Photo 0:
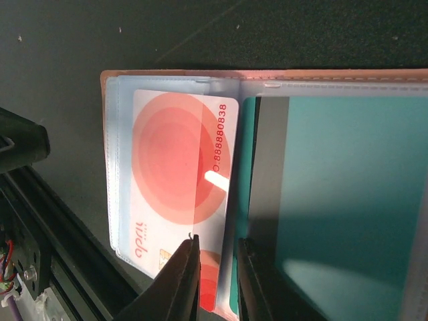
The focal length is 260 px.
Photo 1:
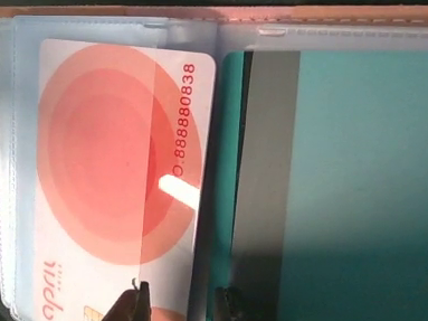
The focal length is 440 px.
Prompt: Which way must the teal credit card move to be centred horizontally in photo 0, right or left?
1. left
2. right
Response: 1

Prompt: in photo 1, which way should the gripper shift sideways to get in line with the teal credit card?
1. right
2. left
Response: 1

